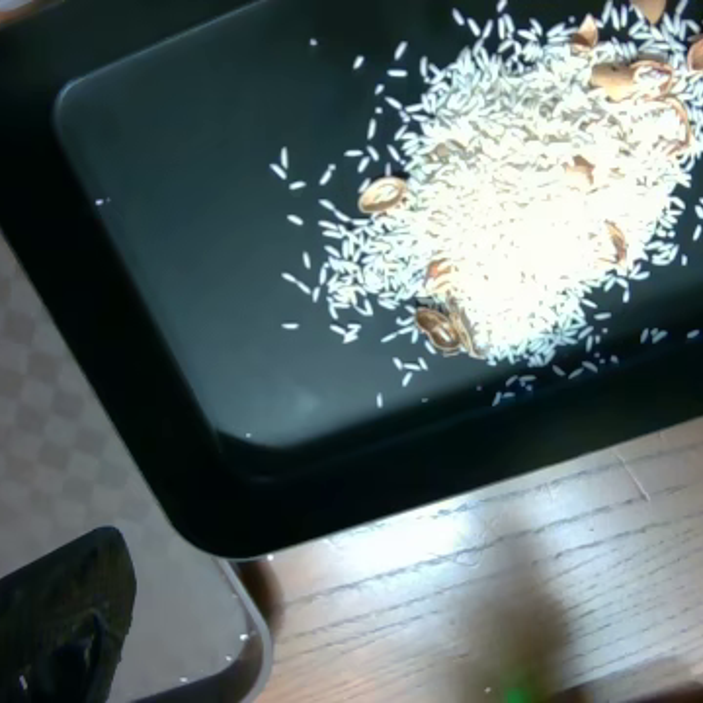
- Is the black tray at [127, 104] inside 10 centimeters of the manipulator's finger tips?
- No.
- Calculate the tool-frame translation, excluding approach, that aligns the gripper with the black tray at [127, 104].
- 10.7 centimeters to the left, 5.7 centimeters up.
